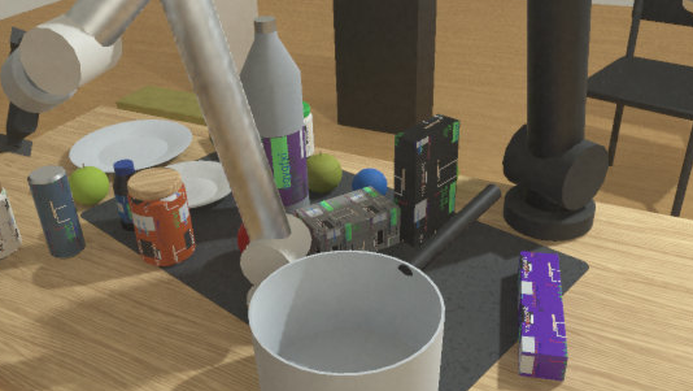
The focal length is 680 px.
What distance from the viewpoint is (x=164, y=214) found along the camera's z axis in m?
0.919

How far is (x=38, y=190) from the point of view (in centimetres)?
92.8

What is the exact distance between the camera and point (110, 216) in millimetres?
1093

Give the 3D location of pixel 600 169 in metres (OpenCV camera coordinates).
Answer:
(0.353, -0.036, 0.978)

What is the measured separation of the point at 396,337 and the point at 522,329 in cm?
14.4

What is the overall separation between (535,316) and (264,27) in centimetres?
50.5

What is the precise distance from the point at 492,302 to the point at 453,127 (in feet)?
0.811

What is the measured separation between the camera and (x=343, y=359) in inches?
30.98

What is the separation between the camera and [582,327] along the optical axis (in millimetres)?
833

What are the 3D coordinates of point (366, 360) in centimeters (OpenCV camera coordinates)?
(2.3, 19.0, 78.4)

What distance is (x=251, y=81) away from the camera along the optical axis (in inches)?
36.71

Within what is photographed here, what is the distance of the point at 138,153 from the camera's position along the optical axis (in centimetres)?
128.8

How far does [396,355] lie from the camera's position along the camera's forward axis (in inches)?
31.14

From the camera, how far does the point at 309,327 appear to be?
818 mm

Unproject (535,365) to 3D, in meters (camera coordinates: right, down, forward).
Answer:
(0.205, 0.185, 0.752)
